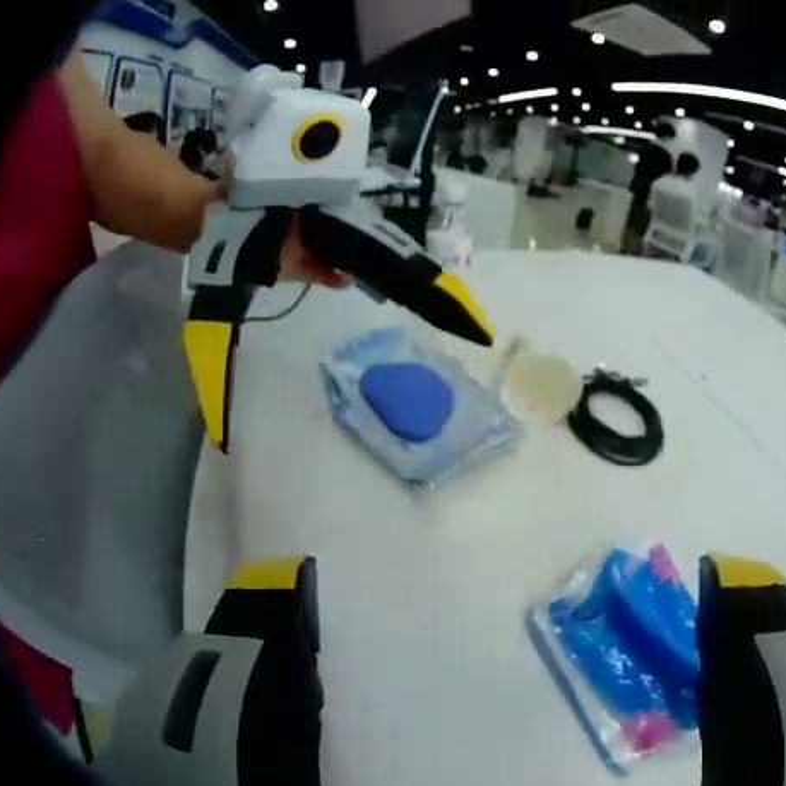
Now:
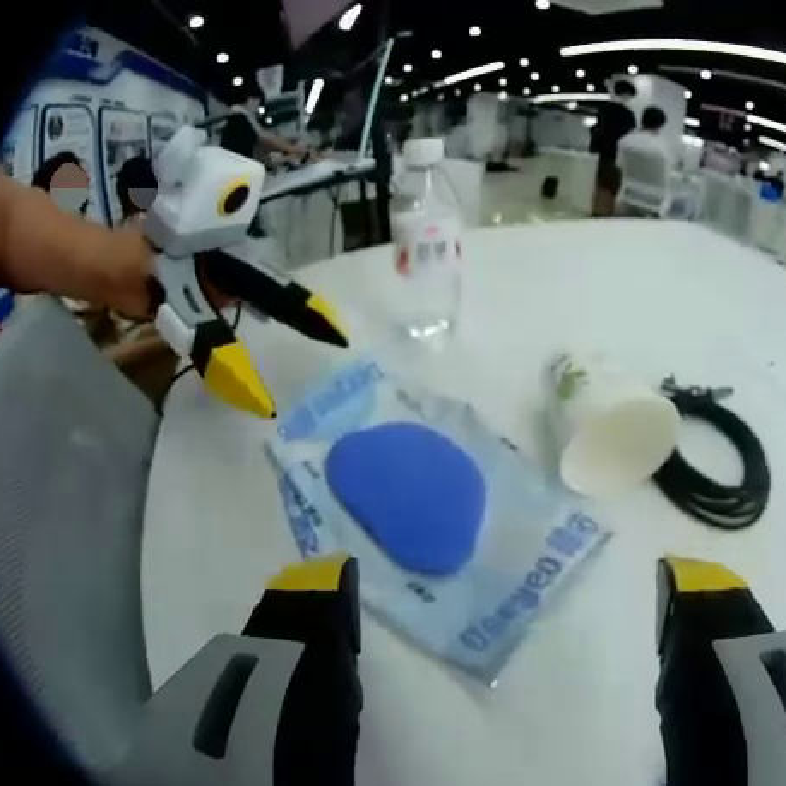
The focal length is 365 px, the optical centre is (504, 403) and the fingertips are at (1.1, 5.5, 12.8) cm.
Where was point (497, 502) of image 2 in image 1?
[460, 411]
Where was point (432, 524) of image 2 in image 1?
[417, 416]
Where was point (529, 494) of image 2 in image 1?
[480, 409]
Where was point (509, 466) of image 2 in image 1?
[472, 394]
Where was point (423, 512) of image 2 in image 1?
[415, 408]
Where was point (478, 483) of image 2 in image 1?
[450, 399]
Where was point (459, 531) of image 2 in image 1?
[433, 421]
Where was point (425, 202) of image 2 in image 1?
[451, 223]
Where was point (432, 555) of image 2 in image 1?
[414, 431]
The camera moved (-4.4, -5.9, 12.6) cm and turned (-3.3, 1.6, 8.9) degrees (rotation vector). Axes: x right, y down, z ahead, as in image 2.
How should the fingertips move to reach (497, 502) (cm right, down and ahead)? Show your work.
In image 1: (460, 411)
Lens distortion: small
Without the rotation = (460, 411) rotated by (3.3, -1.6, -8.9) degrees = (450, 398)
Disparity in y = 398 - 502 = -104 px
Pixels from centre = 398 - 403 = -5 px
Depth = (focal length * move down - pixels from centre * move ahead) / disparity = (365 * (-5.9) - (-5) * 12.6) / (-104) = (-2153.5 - (-63)) / (-104) = -2090.5 / (-104) = 20.1 cm
Right of the camera = (x - centre x) * depth / focal length = (497 - 504) * 20.1 / 365 = -0.4 cm
Down from the camera = (y - centre y) * depth / focal length = (502 - 403) * 20.1 / 365 = 5.5 cm
Offset = (right, down, depth) - fingertips = (-0.4, 5.5, 20.1) - (1.1, 5.5, 12.8) = (-1.5, 0.0, 7.3) cm
Would closing now pinch that exact spot? no
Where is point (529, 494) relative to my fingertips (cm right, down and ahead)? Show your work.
In image 1: (480, 409)
Lens distortion: small
Without the rotation = (480, 409) rotated by (3.3, -1.6, -8.9) degrees = (469, 392)
Disparity in y = 392 - 494 = -102 px
Pixels from centre = 392 - 403 = -11 px
Depth = (focal length * move down - pixels from centre * move ahead) / disparity = (365 * (-5.9) - (-11) * 12.6) / (-102) = (-2153.5 - (-138.6)) / (-102) = -2014.9 / (-102) = 19.8 cm
Right of the camera = (x - centre x) * depth / focal length = (529 - 504) * 19.8 / 365 = 1.4 cm
Down from the camera = (y - centre y) * depth / focal length = (494 - 403) * 19.8 / 365 = 4.9 cm
Offset = (right, down, depth) - fingertips = (1.4, 4.9, 19.8) - (1.1, 5.5, 12.8) = (0.3, -0.6, 7.0) cm
Would closing now pinch that exact spot? no
